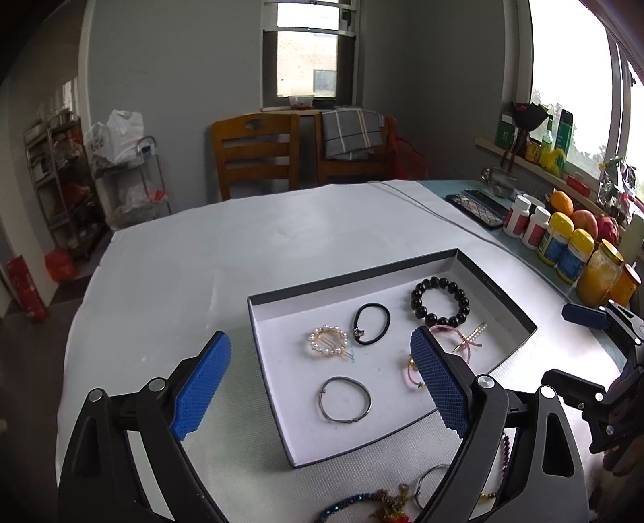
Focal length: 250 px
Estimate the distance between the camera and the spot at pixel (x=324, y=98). 110.9 cm
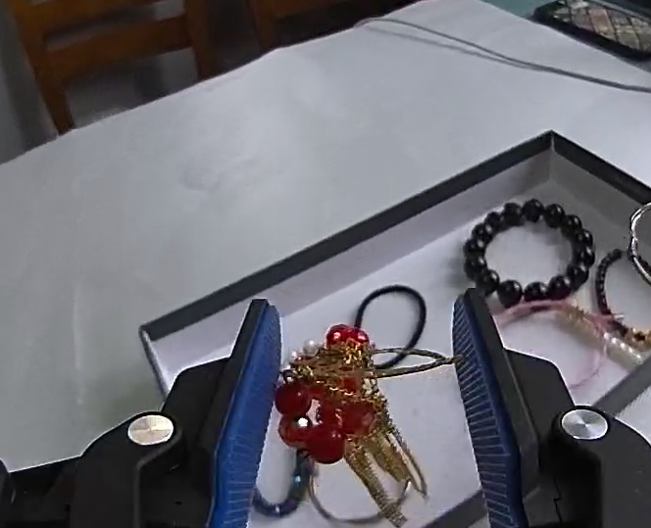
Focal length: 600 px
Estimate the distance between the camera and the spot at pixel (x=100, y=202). 48.0 cm
